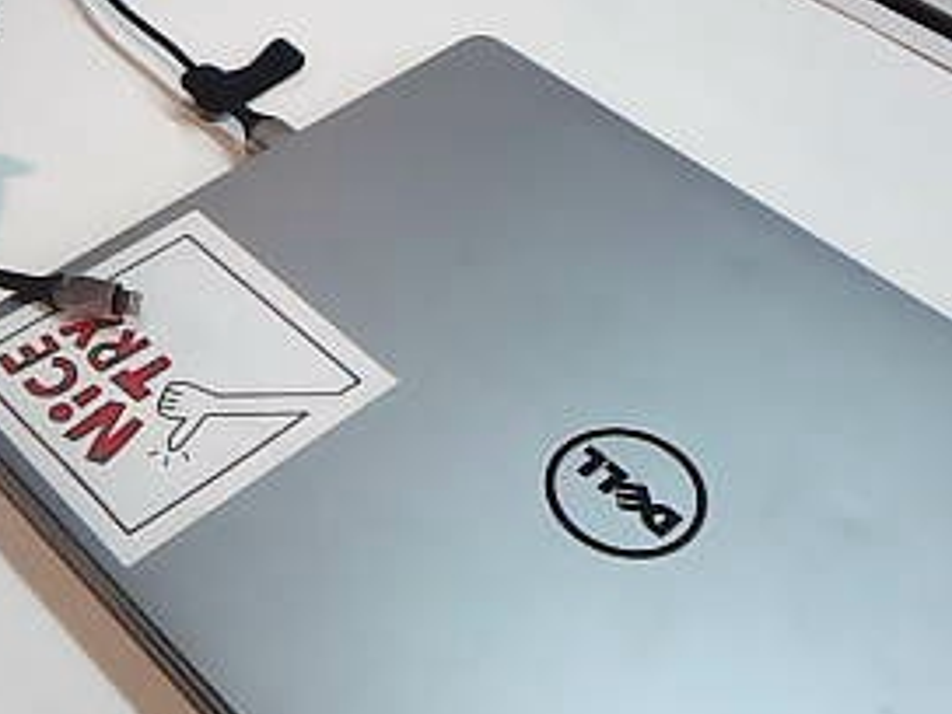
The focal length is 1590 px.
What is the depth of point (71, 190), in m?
0.515
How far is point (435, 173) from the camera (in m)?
0.490
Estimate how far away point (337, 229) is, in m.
0.472
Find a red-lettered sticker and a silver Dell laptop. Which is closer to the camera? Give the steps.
Red-lettered sticker: at (148, 418), depth ~ 41.9 cm
Silver Dell laptop: at (708, 638), depth ~ 37.3 cm
Comparison: 37.3 < 41.9
Answer: silver Dell laptop
